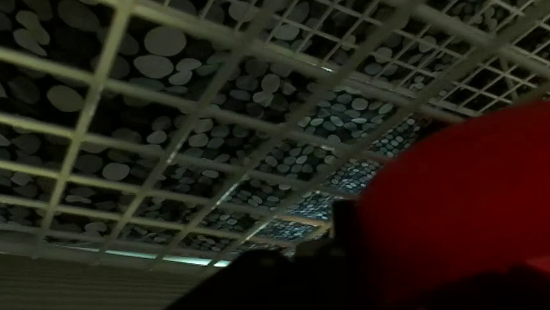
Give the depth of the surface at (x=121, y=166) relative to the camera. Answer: Approximately 15.6 centimetres
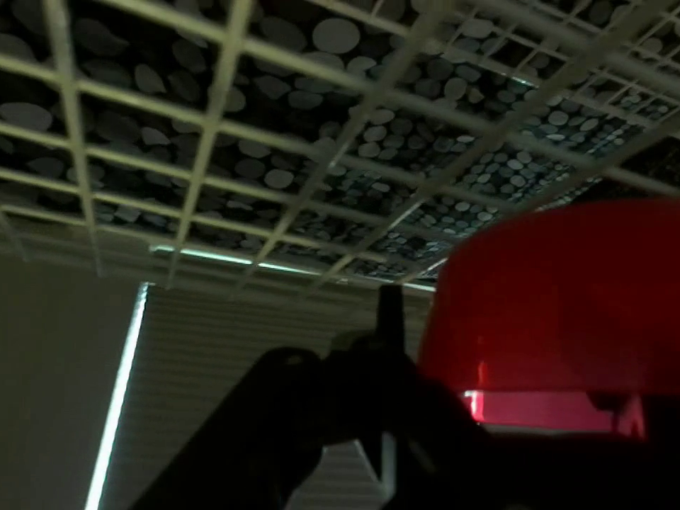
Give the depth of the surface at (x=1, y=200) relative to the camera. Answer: Approximately 16.6 centimetres
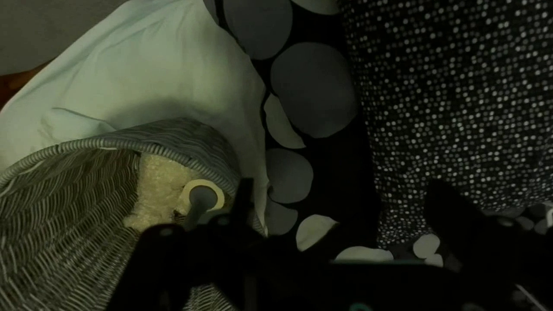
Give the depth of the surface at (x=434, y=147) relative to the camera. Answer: Approximately 35.7 centimetres
